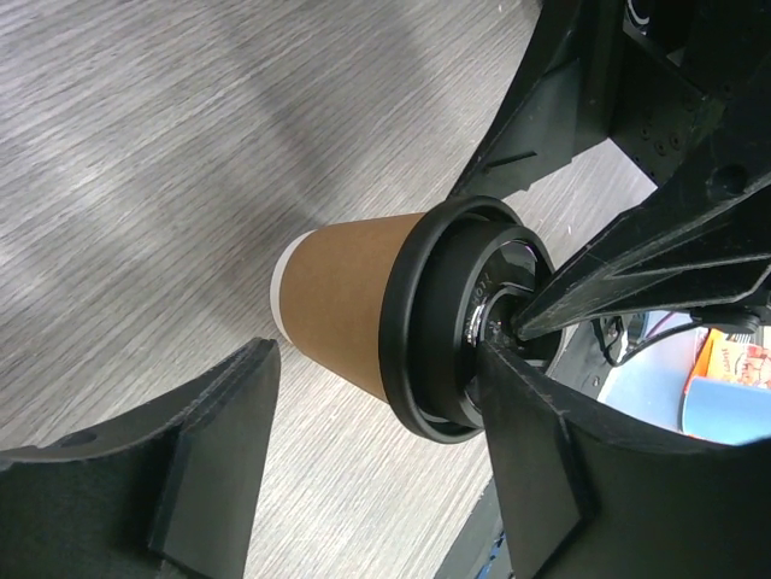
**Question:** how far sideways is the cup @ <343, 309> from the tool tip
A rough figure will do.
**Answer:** Left by 0.01 meters.

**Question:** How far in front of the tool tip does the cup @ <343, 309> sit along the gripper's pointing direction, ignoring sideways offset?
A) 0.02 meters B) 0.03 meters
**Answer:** A

